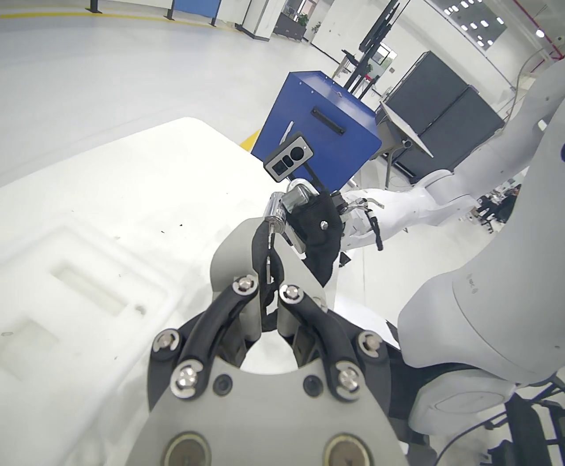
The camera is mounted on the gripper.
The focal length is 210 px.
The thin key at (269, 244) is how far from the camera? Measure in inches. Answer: about 4.9 in
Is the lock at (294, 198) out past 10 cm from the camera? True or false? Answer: true
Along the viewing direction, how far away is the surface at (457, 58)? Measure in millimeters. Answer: about 4207 mm
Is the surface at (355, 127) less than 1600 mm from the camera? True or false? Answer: true
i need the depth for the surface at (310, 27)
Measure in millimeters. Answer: about 5361 mm
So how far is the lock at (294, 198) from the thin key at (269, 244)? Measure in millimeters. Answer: about 52 mm
